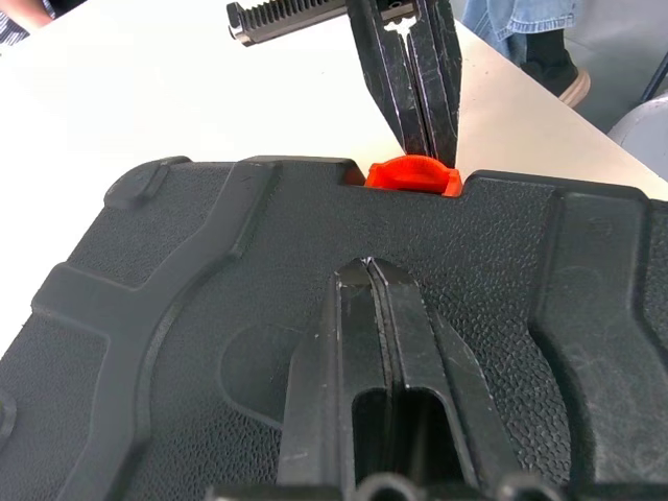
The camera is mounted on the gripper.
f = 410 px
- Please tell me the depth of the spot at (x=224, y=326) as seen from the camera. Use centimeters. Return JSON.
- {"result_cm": 11.7}
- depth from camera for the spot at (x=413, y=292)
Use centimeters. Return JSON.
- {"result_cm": 8.1}
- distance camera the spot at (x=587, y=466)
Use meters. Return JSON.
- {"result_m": 0.077}
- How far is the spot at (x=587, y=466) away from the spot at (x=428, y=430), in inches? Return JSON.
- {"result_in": 1.6}
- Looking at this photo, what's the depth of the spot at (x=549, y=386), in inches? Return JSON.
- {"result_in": 3.5}
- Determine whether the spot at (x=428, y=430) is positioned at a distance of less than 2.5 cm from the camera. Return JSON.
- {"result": false}
